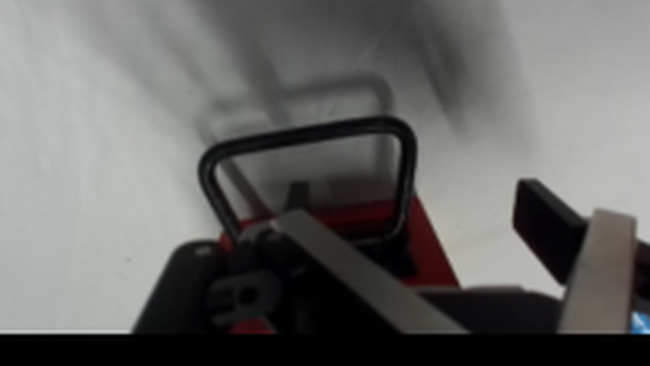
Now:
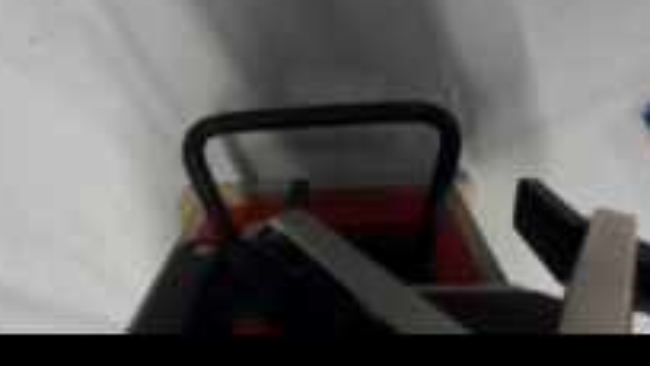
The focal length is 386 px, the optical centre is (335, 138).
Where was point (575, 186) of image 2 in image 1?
hidden
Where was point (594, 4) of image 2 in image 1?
hidden
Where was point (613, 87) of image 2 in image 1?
hidden
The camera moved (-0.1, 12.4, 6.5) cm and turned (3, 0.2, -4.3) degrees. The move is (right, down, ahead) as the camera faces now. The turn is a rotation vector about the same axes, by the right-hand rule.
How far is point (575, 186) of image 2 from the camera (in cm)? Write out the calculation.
In image 1: hidden, so can't triangulate
Estimated depth ≈ 21.0 cm
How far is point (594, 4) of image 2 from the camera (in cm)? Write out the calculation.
In image 1: hidden, so can't triangulate
Estimated depth ≈ 17.3 cm
